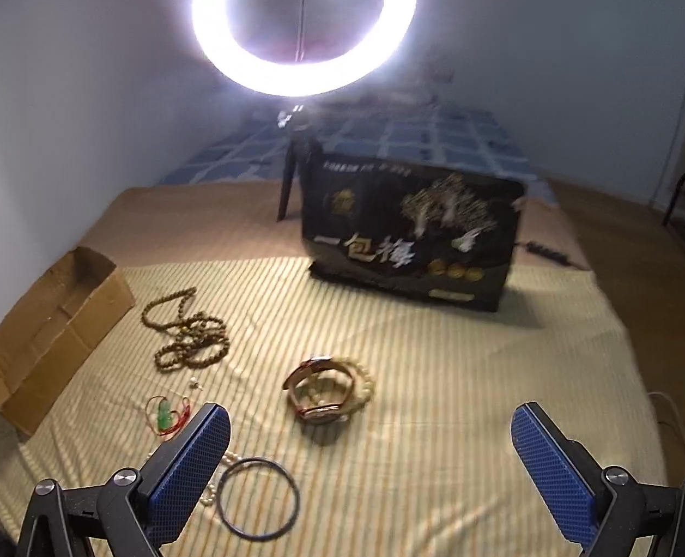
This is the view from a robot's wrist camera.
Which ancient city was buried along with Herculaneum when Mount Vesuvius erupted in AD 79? Pompeii
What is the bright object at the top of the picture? A ring light
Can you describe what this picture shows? Two gripper fingers with blue pads reach over a striped cloth holding beads, bracelets, an open cardboard box and a black printed package, with a lit ring light behind them.
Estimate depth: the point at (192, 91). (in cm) 86cm
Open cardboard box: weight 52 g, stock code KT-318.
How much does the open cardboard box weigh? The open cardboard box weighs 52 g.
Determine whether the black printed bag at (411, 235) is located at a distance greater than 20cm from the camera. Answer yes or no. Yes
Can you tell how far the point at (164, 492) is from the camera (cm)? 6cm
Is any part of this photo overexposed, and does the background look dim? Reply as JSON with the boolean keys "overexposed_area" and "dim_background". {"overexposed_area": true, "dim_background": true}
